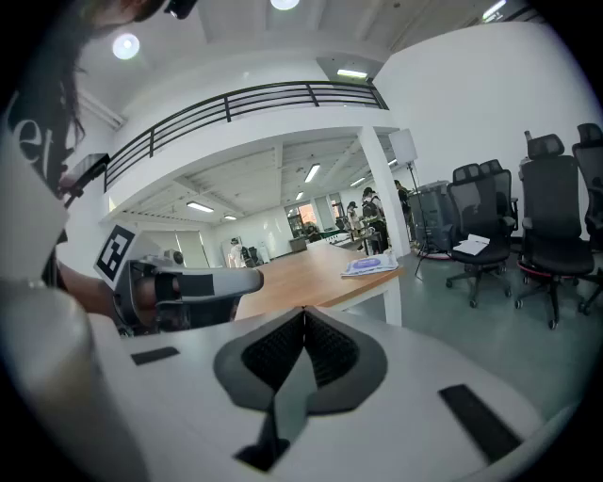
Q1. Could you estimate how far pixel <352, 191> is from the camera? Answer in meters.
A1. 5.255 m

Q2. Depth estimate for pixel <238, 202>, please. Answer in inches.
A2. 182.9 in

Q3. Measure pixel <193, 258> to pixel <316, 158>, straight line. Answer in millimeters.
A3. 5596 mm

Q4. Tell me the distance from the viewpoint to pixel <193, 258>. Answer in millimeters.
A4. 4729 mm

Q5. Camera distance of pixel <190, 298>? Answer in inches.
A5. 3.8 in

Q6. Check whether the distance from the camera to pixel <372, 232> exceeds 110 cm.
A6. Yes

